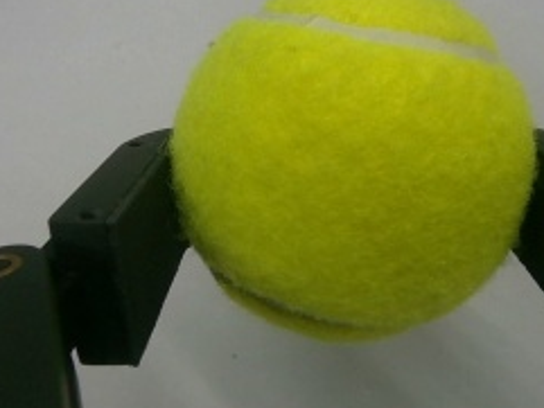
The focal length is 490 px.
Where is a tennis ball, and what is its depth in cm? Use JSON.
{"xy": [353, 134], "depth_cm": 7.1}
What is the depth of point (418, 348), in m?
0.15
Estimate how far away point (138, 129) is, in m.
0.19
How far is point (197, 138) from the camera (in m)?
0.08
